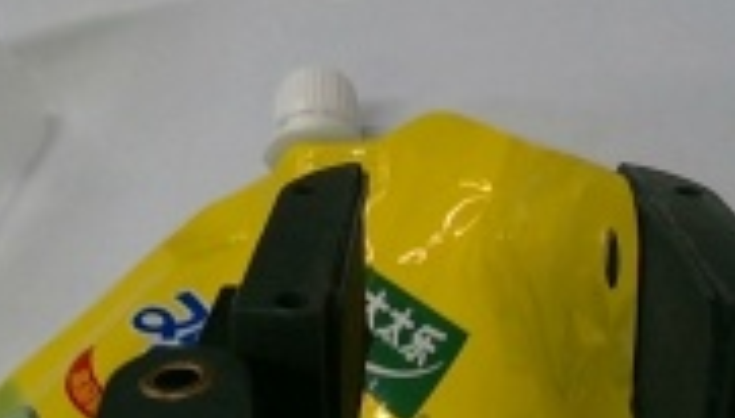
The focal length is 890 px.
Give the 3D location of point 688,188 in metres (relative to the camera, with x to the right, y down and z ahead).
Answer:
(0.035, -0.002, 0.094)

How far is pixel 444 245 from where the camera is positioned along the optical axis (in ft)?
0.49

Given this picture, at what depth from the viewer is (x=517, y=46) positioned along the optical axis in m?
0.21

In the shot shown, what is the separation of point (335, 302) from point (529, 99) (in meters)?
0.13

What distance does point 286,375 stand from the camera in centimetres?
7.5

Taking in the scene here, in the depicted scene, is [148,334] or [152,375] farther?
[148,334]

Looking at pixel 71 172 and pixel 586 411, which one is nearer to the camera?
pixel 586 411

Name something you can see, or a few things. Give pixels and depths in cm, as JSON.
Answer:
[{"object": "pouch", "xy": [509, 391], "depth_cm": 13.4}, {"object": "white cap", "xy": [318, 99], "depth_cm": 20.0}]

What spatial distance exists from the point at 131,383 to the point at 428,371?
68 millimetres

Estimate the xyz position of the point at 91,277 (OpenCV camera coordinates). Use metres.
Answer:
(-0.073, 0.018, 0.239)

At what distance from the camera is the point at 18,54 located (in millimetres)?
361

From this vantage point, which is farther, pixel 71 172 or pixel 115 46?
pixel 115 46

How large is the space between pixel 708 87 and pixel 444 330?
7.8cm

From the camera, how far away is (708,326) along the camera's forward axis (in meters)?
0.07

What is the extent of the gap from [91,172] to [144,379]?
8.37 inches

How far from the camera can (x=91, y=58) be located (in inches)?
12.76

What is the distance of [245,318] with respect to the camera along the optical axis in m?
0.07

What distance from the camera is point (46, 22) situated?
368 mm
